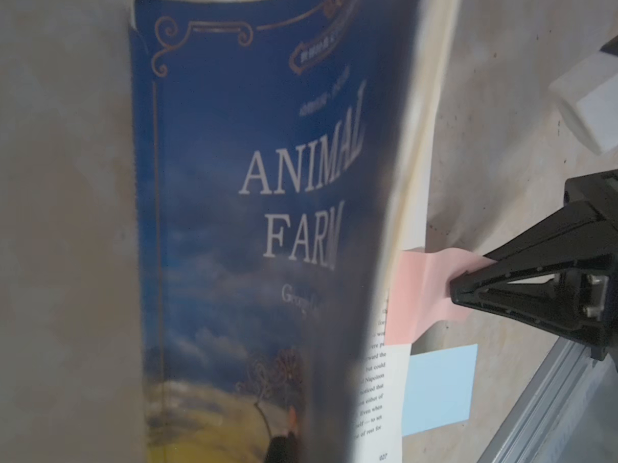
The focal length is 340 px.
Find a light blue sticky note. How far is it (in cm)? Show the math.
Pixel: (439, 371)
Edges: (434, 427), (443, 349)
Apparent size = sqrt((443 - 434)^2 + (427 - 349)^2) = 79 px
True size: about 5.4 cm
Distance from the camera = focal length * true size / apparent size = 340 * 5.4 / 79 = 23.2 cm
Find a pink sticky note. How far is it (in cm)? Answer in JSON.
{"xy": [418, 303], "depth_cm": 19.1}
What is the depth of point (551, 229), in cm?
17.7
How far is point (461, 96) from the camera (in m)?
0.205
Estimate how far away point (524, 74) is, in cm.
23.9
